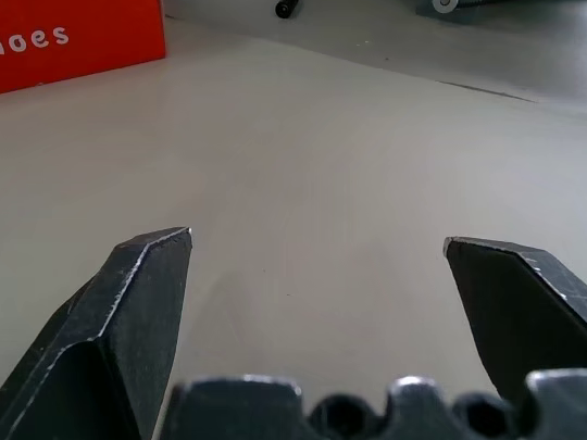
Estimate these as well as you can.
distance from camera to the surface at (x=419, y=63)? Round it.
26 cm

how far apart the surface at (x=280, y=15) and the surface at (x=30, y=59)
Round it.
17 cm

Which is farther from the spot the photo was taken from, the surface at (x=262, y=305) or the surface at (x=337, y=101)?
The surface at (x=337, y=101)

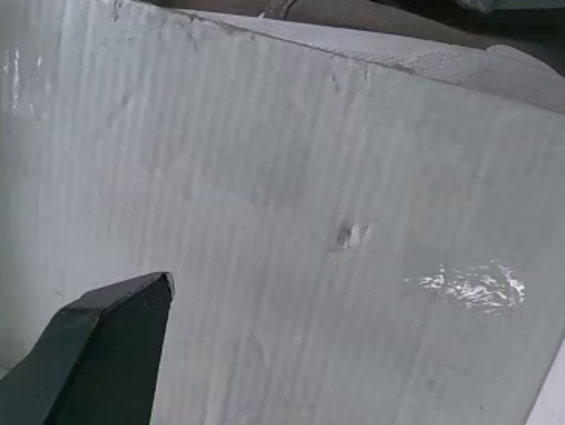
distance from camera to the surface at (x=196, y=44)? Round it.
18 cm

how far apart the surface at (x=412, y=53) and the surface at (x=224, y=181)
Round it.
7 cm

Which is farther from the spot the photo was taken from, the surface at (x=487, y=248) or the surface at (x=354, y=16)?
The surface at (x=354, y=16)

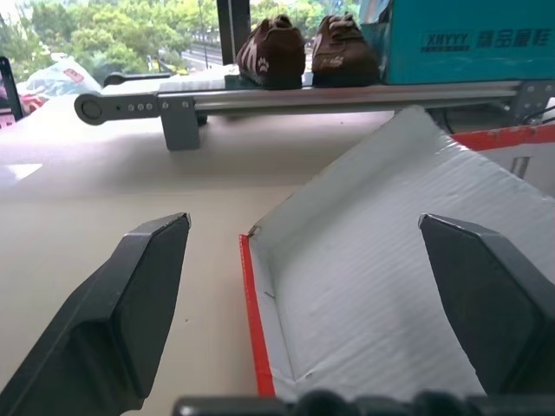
distance from camera to the surface at (x=366, y=17)? Round it.
43 cm

how far apart the surface at (x=325, y=186) and the surface at (x=525, y=372)
Round it.
18 cm

Which is farther from the spot the photo was taken from, the surface at (x=225, y=122) or the surface at (x=320, y=81)?
The surface at (x=225, y=122)

